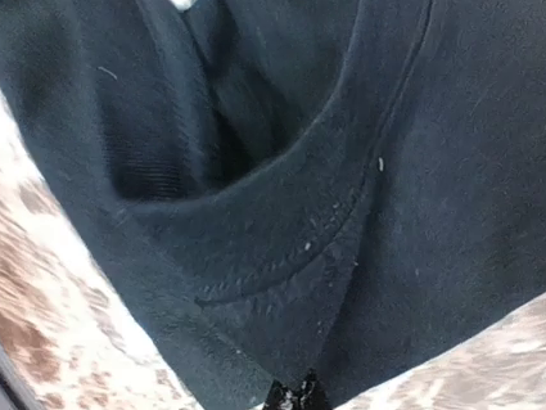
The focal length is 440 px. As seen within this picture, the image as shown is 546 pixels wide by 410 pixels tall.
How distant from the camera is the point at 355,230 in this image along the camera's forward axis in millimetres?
133

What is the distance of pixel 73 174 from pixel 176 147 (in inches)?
1.50

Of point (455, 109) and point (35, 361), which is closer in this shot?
point (455, 109)

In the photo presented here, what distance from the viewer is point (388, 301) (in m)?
0.138

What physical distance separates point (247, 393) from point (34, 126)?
0.119m

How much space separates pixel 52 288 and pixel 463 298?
0.150 meters

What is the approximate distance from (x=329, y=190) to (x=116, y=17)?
8.6 centimetres

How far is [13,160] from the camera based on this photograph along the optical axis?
0.145 m

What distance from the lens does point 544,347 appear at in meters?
0.153

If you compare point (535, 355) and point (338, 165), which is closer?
point (338, 165)

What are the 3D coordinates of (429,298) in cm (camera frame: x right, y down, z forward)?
(5.2, 3.2, 13.8)

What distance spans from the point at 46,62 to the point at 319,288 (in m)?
0.115

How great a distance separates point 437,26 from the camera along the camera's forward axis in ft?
0.404

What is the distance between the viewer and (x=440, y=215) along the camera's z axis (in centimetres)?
13.3

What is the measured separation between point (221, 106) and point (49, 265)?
91mm

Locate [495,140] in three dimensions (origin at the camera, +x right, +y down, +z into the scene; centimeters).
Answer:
(7.2, -2.0, 13.0)

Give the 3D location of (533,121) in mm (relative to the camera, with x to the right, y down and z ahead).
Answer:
(87, -27, 128)

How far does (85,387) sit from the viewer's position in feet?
0.533

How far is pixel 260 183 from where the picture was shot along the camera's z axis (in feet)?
0.420

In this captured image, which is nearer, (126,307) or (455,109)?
(455,109)

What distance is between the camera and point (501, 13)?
0.121m
